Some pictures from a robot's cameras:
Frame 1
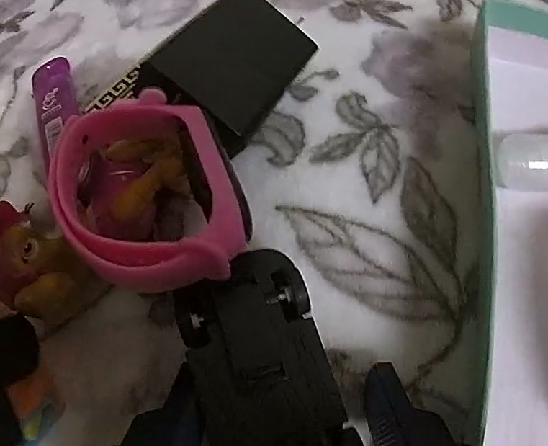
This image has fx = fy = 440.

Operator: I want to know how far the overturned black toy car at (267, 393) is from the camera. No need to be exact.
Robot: The photo places the overturned black toy car at (267, 393) at a depth of 0.10 meters.
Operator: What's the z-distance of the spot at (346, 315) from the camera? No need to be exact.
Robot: From the look of it, the spot at (346, 315) is 0.13 meters from the camera.
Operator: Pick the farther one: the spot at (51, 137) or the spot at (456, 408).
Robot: Of the spot at (51, 137) and the spot at (456, 408), the one sitting further away is the spot at (51, 137).
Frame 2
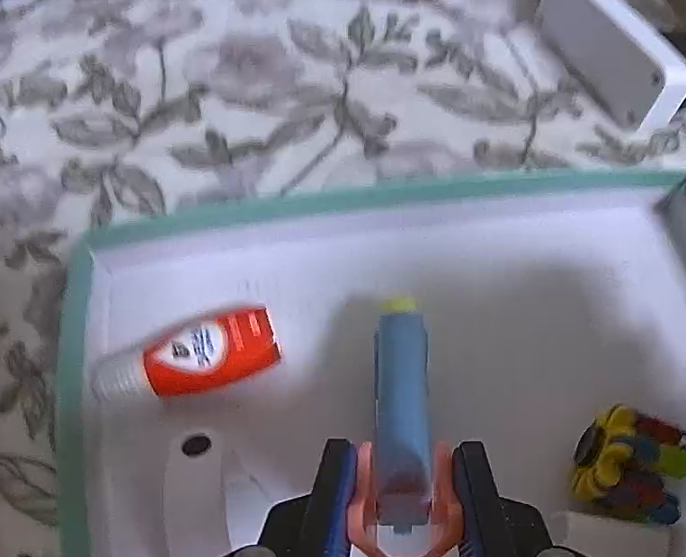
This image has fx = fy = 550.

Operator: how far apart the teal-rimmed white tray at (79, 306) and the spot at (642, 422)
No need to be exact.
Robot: In the real scene, the teal-rimmed white tray at (79, 306) and the spot at (642, 422) are separated by 0.22 meters, point to point.
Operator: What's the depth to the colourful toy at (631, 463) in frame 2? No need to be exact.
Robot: The estimated depth of the colourful toy at (631, 463) in frame 2 from the camera is 0.16 meters.
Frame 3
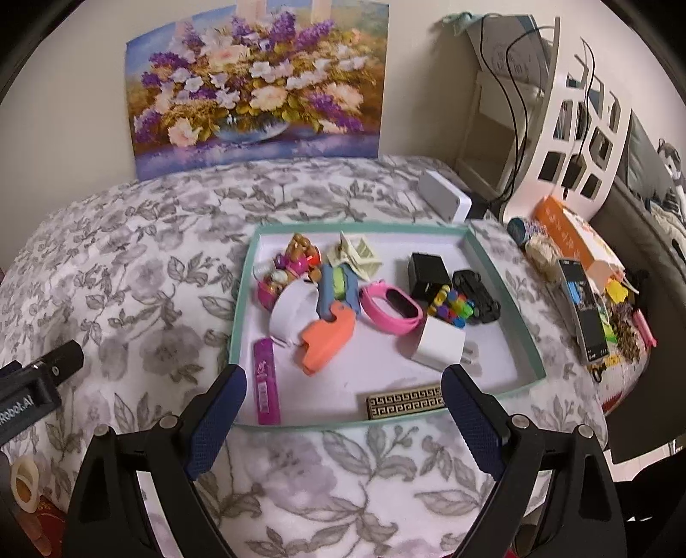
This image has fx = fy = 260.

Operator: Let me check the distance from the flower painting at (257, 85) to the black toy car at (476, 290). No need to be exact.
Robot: Measured point to point, the flower painting at (257, 85) and the black toy car at (476, 290) are 0.55 meters apart.
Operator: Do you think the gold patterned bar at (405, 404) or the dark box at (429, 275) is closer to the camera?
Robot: The gold patterned bar at (405, 404) and the dark box at (429, 275) differ in depth, and the closer of them is the gold patterned bar.
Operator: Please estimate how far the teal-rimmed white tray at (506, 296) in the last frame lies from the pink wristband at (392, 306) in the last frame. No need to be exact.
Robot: From the teal-rimmed white tray at (506, 296) in the last frame to the pink wristband at (392, 306) in the last frame it is 0.14 meters.
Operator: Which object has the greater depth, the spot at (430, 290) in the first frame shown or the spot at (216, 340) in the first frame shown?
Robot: Between the spot at (430, 290) in the first frame shown and the spot at (216, 340) in the first frame shown, the more distant from the lens is the spot at (430, 290) in the first frame shown.
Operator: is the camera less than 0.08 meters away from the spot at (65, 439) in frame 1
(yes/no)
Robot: No
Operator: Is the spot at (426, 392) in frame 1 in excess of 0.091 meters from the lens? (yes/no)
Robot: Yes
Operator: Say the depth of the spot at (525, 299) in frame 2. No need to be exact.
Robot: The distance from the camera to the spot at (525, 299) in frame 2 is 0.23 meters.
